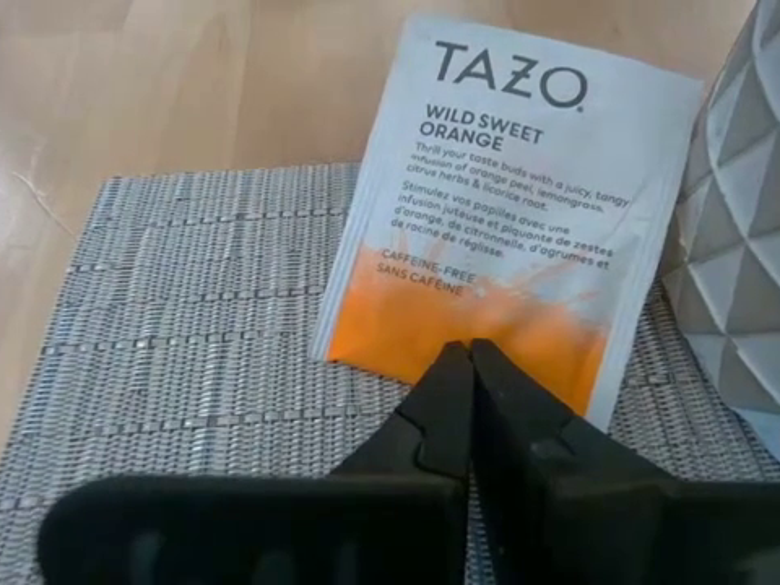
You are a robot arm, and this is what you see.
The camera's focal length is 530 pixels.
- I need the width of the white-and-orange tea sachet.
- Around 2.4 in across.
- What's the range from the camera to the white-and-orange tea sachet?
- Close to 4.0 in.
